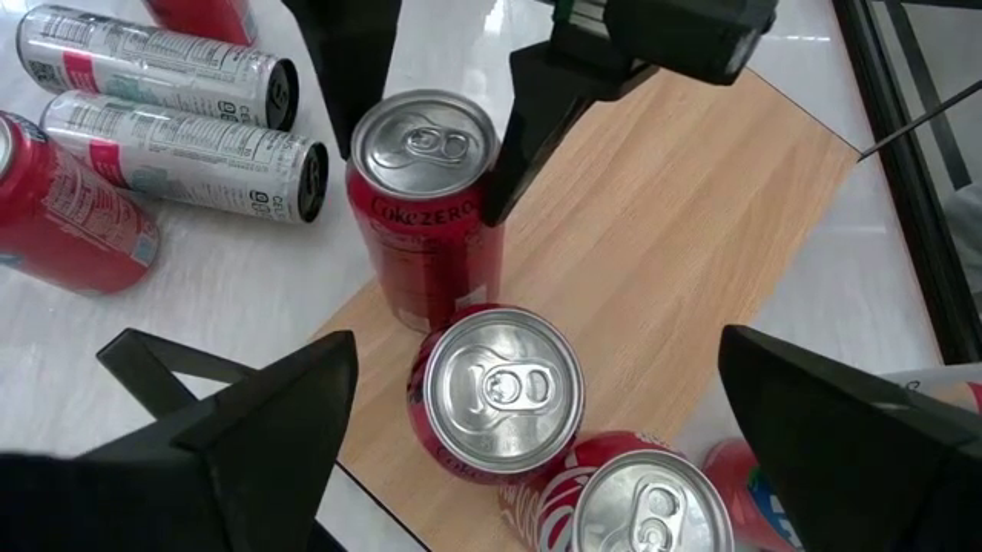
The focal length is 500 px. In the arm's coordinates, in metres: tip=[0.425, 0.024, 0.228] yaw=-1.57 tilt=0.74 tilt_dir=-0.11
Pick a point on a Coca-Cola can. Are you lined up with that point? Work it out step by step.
Coca-Cola can: pixel (496, 376)
Where the gripper would land if lowered vertically: (503, 399)
Gap right in the image ≈ -0.003 m
Gap up in the image ≈ 0.008 m
Image right, in the arm's axes = (cos(yaw), sin(yaw)) = (cos(-1.57), sin(-1.57)) = (0.001, -1.000)
Image up, in the arm's axes = (-sin(yaw), cos(yaw)) = (1.000, 0.001)
Move = gap right × image right + gap up × image up = -0.003 × (0.001, -1.000) + 0.008 × (1.000, 0.001) = (0.008, 0.003) m
Target = tip + move = (0.425, 0.024) + (0.008, 0.003) = (0.433, 0.027) m
Length of the move = √(0.008² + 0.003²) = 0.009 m
Lined up (within 0.02 m)? 0.009 < 0.02, so yes
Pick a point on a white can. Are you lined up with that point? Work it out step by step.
White can: pixel (206, 161)
Where the gripper would land if lowered vertically: (503, 399)
Gap right in the image ≈ -0.166 m
Gap up in the image ≈ 0.149 m
Image right, in the arm's axes = (cos(yaw), sin(yaw)) = (cos(-1.57), sin(-1.57)) = (0.001, -1.000)
Image up, in the arm's axes = (-sin(yaw), cos(yaw)) = (1.000, 0.001)
Move = gap right × image right + gap up × image up = -0.166 × (0.001, -1.000) + 0.149 × (1.000, 0.001) = (0.149, 0.166) m
Target = tip + move = (0.425, 0.024) + (0.149, 0.166) = (0.574, 0.190) m
Length of the move = √(0.149² + 0.166²) = 0.223 m
Lined up (within 0.02 m)? 0.223 ≥ 0.02, so no
